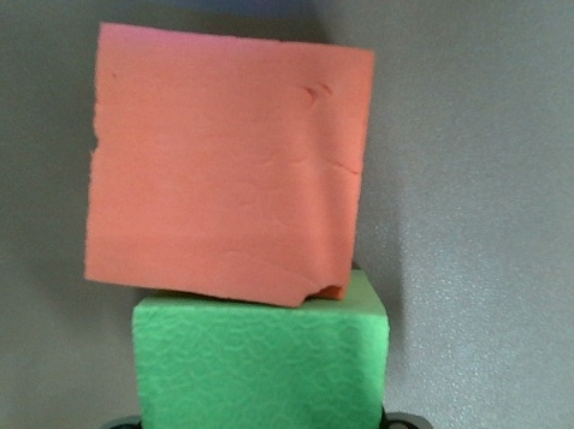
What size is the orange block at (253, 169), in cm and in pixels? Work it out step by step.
Actual size ≈ 5.9 cm
Opposite edges: (92, 154), (359, 180)
Size in the image = √((359 - 92)² + (180 - 154)²) = 268 px
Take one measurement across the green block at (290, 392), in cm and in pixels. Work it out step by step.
Actual size ≈ 5.5 cm
Opposite edges: (142, 411), (383, 381)
Size in the image = √((383 - 142)² + (411 - 381)²) = 243 px
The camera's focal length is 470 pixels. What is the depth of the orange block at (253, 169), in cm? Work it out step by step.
Distance from the camera = focal length · actual size / size in the image = 470 · 5.9 / 268 = 10.3 cm
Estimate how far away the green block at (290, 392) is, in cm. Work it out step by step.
Distance from the camera = focal length · actual size / size in the image = 470 · 5.5 / 243 = 10.6 cm
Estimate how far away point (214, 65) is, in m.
0.100
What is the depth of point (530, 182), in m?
0.154
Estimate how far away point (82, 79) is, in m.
0.161
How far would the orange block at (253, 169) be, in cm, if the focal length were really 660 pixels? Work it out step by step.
Distance from the camera = focal length · actual size / size in the image = 660 · 5.9 / 268 = 14.5 cm
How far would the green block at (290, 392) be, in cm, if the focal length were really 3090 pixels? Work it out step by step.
Distance from the camera = focal length · actual size / size in the image = 3090 · 5.5 / 243 = 69.9 cm
